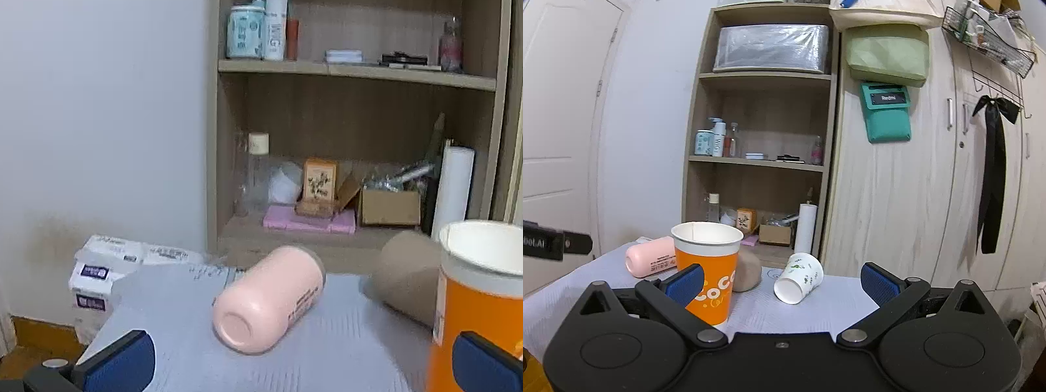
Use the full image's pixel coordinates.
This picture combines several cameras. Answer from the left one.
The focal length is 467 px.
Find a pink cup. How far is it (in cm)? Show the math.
Pixel: (271, 300)
Edge pixels: (243, 273), (294, 324)
Size in the image = √((294 - 243)² + (324 - 273)²) = 72 px
Physical size ≈ 5.9 cm
Distance from the camera = focal length × physical size / size in the image = 467 × 5.9 / 72 = 38.3 cm
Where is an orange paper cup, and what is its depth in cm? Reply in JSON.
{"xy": [492, 314], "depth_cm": 25.0}
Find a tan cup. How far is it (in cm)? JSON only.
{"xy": [408, 277], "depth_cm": 41.2}
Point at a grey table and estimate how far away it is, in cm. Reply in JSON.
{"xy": [305, 389], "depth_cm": 33.3}
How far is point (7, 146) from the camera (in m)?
1.158
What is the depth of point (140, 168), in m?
1.157
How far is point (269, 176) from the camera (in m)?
0.973
